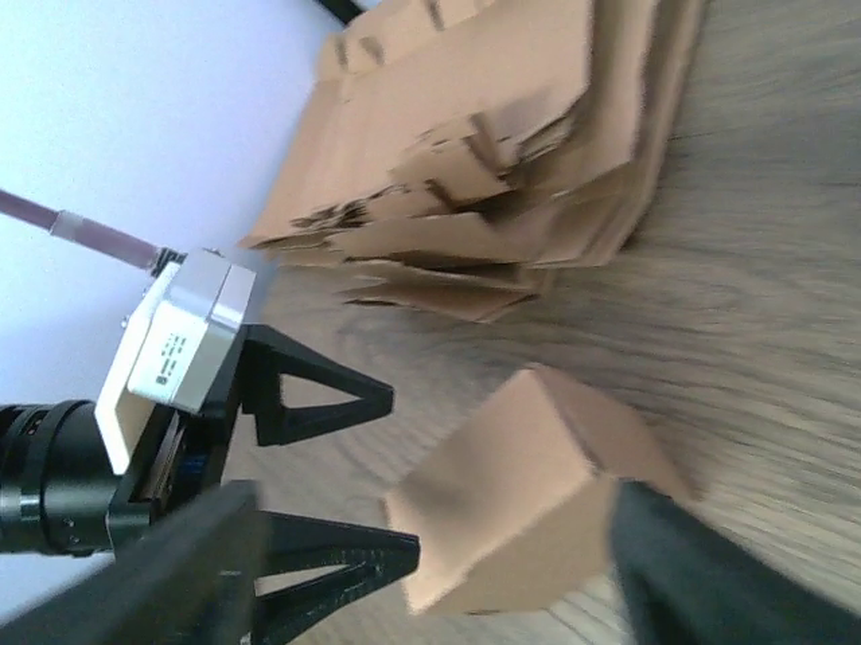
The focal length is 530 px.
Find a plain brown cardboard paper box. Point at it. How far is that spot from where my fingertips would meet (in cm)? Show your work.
Where the fingertips would meet: pixel (436, 511), depth ≈ 9.5 cm
Plain brown cardboard paper box: pixel (506, 507), depth ≈ 21.2 cm
Ahead = object depth - fingertip depth = 21.2 - 9.5 = 11.7 cm
Right of the fingertips ≈ 3.0 cm
Down from the fingertips ≈ 4.0 cm
Distance = sqrt(ahead^2 + right^2 + down^2) = sqrt(11.7^2 + 3.0^2 + 4.0^2) = 12.7 cm
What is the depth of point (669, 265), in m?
0.31
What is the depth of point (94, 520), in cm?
18.8
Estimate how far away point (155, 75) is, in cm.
63.4
